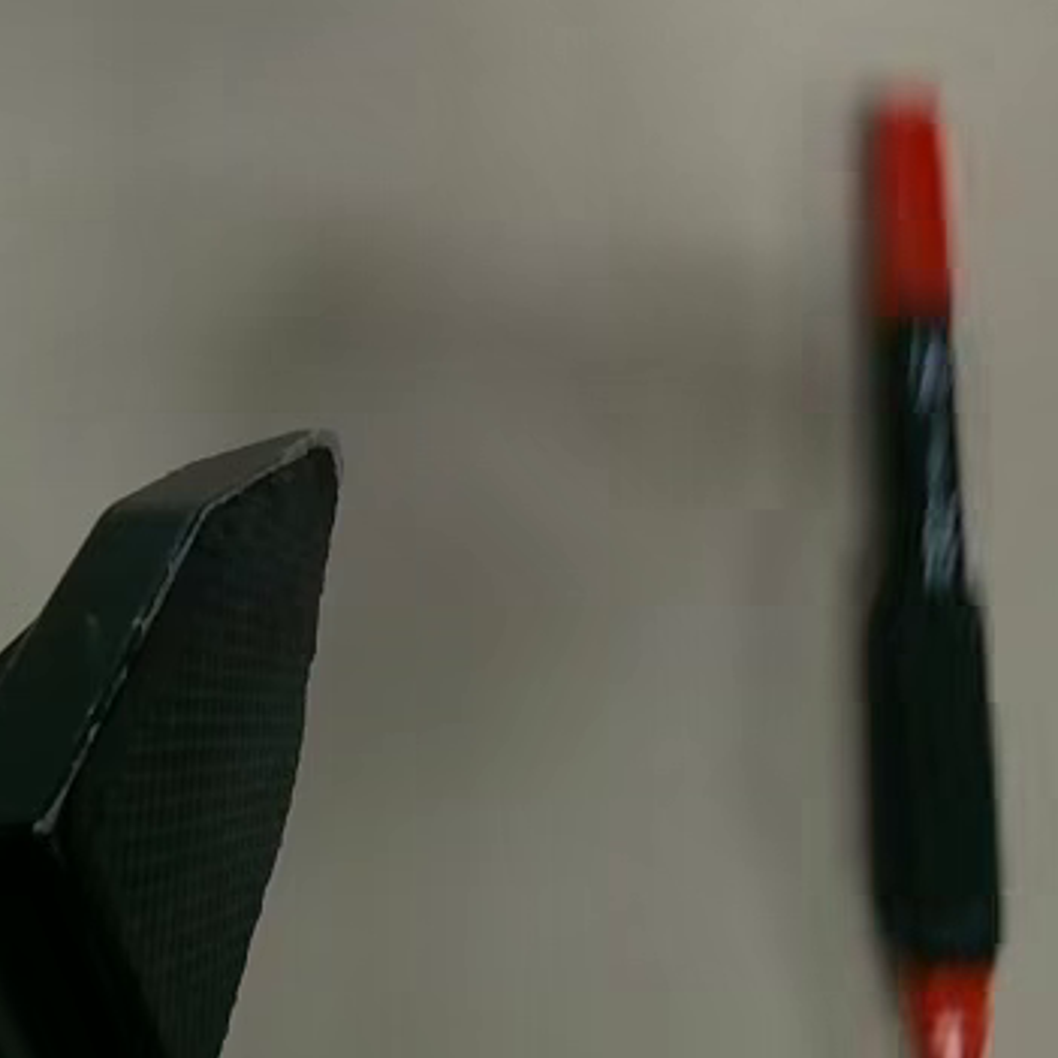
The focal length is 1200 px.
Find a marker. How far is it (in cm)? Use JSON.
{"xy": [914, 544], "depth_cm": 14.9}
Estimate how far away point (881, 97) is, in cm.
17.2
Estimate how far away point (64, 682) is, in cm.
6.3
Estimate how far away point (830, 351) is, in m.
0.160
